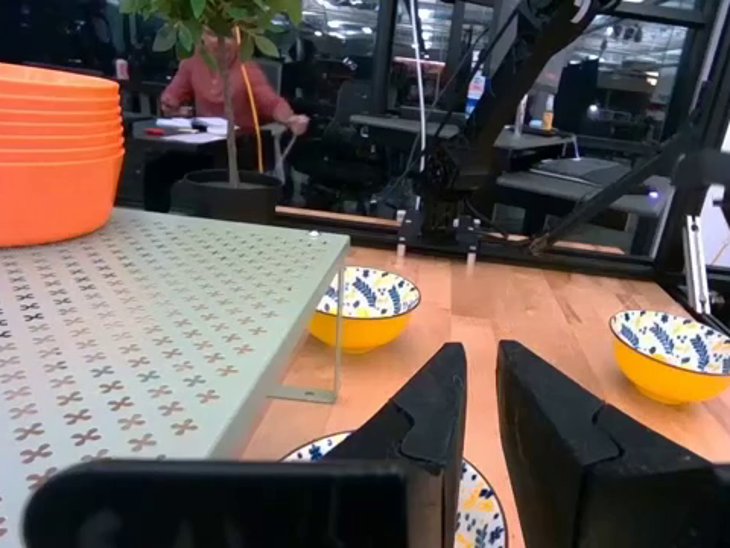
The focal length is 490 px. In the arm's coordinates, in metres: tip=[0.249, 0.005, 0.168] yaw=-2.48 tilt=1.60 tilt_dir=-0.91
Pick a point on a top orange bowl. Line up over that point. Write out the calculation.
Top orange bowl: at (49, 84)
Going straight down, the gripper lands at: (452, 527)
Error right in the image: about -0.214 m
Error up in the image: about 0.168 m
Image right, in the arm's axes = (cos(yaw), sin(yaw)) = (cos(-2.48), sin(-2.48)) = (-0.789, -0.614)
Image up, in the arm's axes = (-sin(yaw), cos(yaw)) = (0.614, -0.789)
Move = error right * image right + error up * image up = -0.214 * (-0.789, -0.614) + 0.168 * (0.614, -0.789) = (0.272, -0.001) m
Goal = tip + move = (0.249, 0.005) + (0.272, -0.001) = (0.521, 0.004) m
Length of the move = sqrt(0.272^2 + (-0.001)^2) = 0.272 m
Lined up already (within 0.02 m)? 0.272 >= 0.02, so no
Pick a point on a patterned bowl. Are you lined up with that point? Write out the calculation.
Patterned bowl: at (479, 492)
Going straight down, the gripper lands at: (452, 527)
Error right in the image: about 0.029 m
Error up in the image: about 0.107 m
Image right, in the arm's axes = (cos(yaw), sin(yaw)) = (cos(-2.48), sin(-2.48)) = (-0.789, -0.614)
Image up, in the arm's axes = (-sin(yaw), cos(yaw)) = (0.614, -0.789)
Move = error right * image right + error up * image up = 0.029 * (-0.789, -0.614) + 0.107 * (0.614, -0.789) = (0.043, -0.102) m
Goal = tip + move = (0.249, 0.005) + (0.043, -0.102) = (0.292, -0.097) m
Length of the move = sqrt(0.043^2 + (-0.102)^2) = 0.111 m
Lined up (within 0.02 m)? 0.111 >= 0.02, so no
